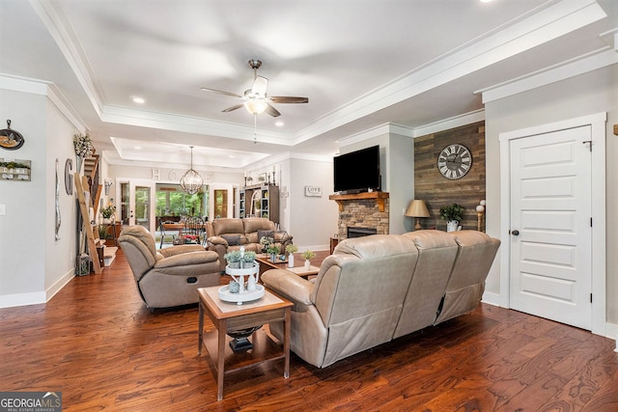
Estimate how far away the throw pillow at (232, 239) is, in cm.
560.5
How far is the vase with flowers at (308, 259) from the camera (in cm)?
371.5
